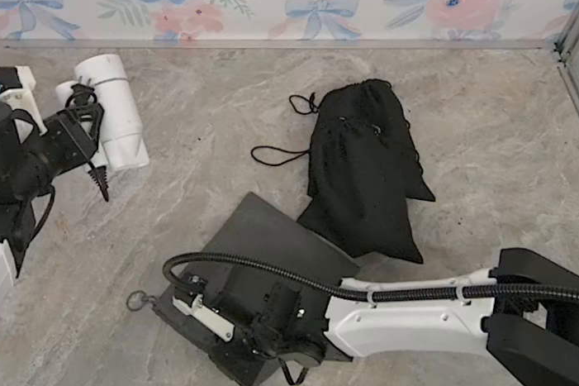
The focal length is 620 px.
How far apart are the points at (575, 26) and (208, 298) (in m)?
0.945
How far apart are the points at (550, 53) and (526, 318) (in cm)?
87.6
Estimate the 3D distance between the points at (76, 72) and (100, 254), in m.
0.290
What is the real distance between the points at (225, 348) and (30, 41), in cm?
76.7
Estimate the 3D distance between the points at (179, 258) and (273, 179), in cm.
39.9
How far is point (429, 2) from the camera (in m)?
1.191
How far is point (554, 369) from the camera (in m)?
0.462
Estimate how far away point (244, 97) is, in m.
1.152
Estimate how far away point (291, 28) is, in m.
1.238
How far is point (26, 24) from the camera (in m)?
1.235
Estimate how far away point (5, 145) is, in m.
0.629
